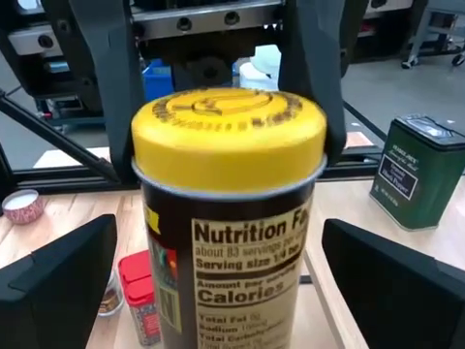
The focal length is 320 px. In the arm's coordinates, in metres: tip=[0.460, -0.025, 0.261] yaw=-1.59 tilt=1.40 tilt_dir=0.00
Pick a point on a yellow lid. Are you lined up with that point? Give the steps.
Yellow lid: pixel (226, 140)
Spot straight below the gripper: (222, 230)
Gap right in the picture ≈ 0.000 m
Gap up in the picture ≈ -0.028 m, ignoring height (the point only appears above the landing spot because of the viewpoint)
Picture right, in the arm's axes = (cos(yaw), sin(yaw)) = (cos(-1.59), sin(-1.59)) = (-0.019, -1.000)
Picture up, in the arm's axes = (-sin(yaw), cos(yaw)) = (1.000, -0.019)
Move = gap right × picture right + gap up × picture up = 0.000 × (-0.019, -1.000) + (-0.028) × (1.000, -0.019) = (-0.028, 0.001) m
Target = tip + move = (0.460, -0.025) + (-0.028, 0.001) = (0.432, -0.024) m
Distance to move = √((-0.028)² + 0.001²) = 0.028 m
Lined up (within 0.02 m)? 0.028 ≥ 0.02, so no
